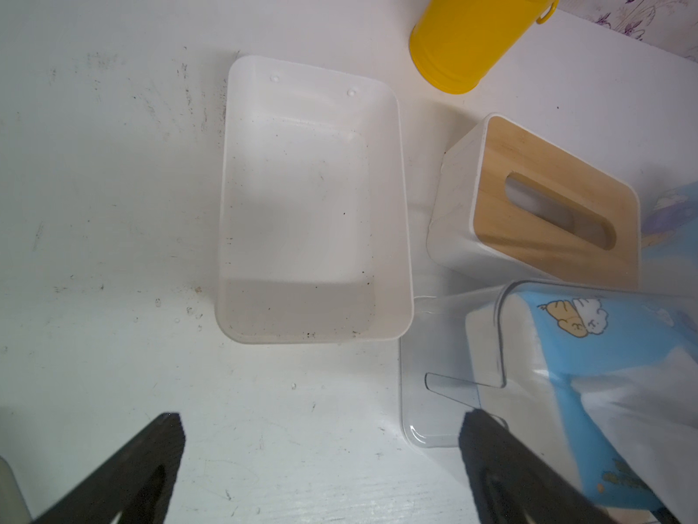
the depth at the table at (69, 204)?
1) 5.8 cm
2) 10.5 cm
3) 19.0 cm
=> 3
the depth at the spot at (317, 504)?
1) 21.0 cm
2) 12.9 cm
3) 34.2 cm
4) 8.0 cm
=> 1
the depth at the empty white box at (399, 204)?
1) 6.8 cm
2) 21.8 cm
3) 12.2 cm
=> 2
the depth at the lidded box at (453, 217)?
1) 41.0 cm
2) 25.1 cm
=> 2
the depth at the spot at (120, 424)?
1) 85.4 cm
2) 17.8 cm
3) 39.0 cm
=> 2
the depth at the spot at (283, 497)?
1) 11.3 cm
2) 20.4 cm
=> 2
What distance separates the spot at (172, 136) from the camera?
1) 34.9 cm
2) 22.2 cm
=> 2
